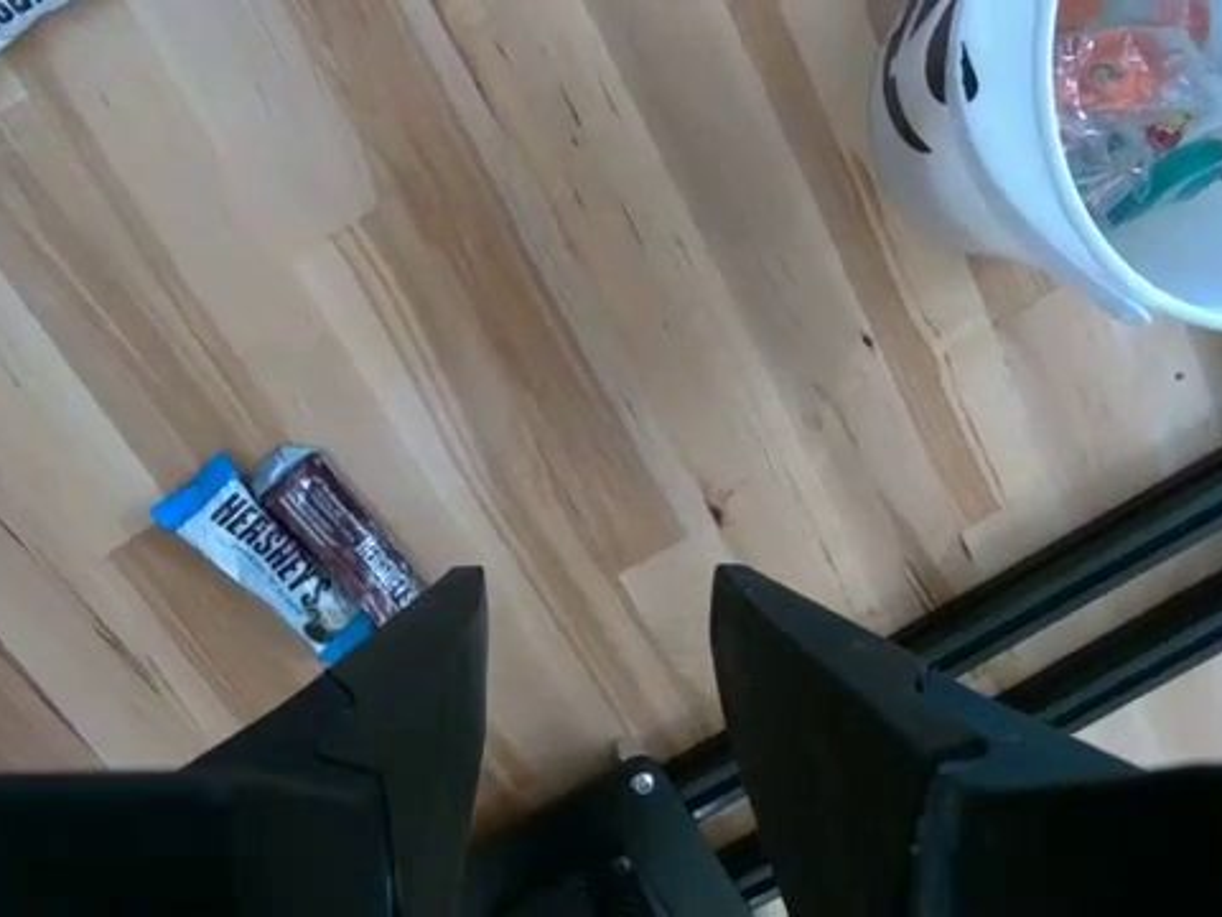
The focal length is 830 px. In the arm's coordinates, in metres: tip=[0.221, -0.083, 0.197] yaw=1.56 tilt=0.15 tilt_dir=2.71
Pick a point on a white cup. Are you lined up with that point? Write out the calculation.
White cup: at (1090, 154)
Spot straight below the gripper: (528, 387)
Error right in the picture ≈ 0.169 m
Error up in the picture ≈ 0.078 m
Picture right, in the arm's axes = (cos(yaw), sin(yaw)) = (cos(1.56), sin(1.56)) = (0.011, 1.000)
Picture up, in the arm's axes = (-sin(yaw), cos(yaw)) = (-1.000, 0.011)
Move = error right × picture right + error up × picture up = 0.169 × (0.011, 1.000) + 0.078 × (-1.000, 0.011) = (-0.076, 0.170) m
Target = tip + move = (0.221, -0.083) + (-0.076, 0.170) = (0.145, 0.087) m
Distance to move = √((-0.076)² + 0.170²) = 0.186 m
Lined up (within 0.02 m)? 0.186 ≥ 0.02, so no
